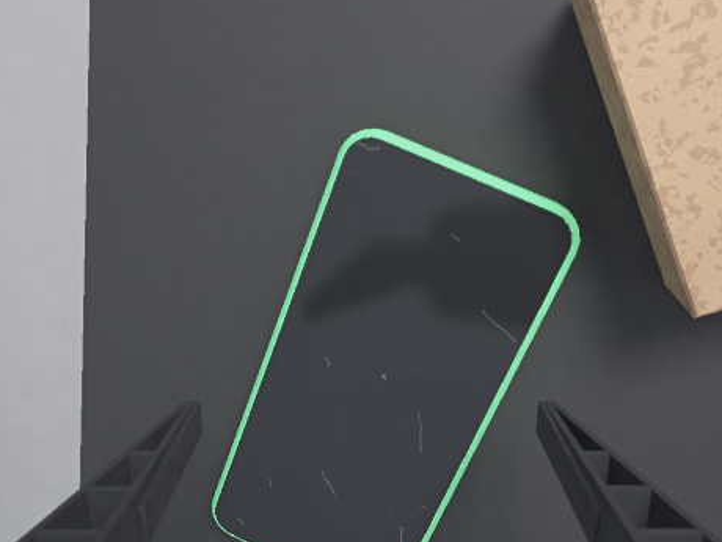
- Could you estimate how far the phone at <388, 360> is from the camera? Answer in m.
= 0.188
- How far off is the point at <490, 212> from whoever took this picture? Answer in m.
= 0.171
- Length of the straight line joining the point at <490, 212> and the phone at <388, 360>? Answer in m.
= 0.053
